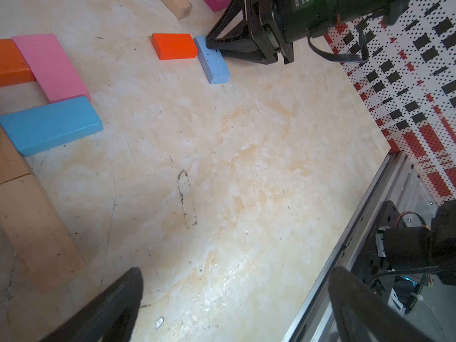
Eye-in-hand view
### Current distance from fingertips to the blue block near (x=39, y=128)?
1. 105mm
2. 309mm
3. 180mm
3.

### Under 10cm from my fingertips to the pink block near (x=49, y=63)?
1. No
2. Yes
1.

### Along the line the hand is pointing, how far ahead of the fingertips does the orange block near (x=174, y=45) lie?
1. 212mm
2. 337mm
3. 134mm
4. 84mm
1.

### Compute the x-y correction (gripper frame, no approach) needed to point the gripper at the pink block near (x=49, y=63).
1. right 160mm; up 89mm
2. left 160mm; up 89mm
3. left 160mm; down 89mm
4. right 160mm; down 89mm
2.

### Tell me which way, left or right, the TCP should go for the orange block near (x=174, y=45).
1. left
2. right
1.

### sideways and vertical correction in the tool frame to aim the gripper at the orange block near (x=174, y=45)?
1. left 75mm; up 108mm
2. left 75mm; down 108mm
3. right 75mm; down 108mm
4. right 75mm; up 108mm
1.

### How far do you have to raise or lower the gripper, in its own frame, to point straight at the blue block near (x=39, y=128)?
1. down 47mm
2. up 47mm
2.

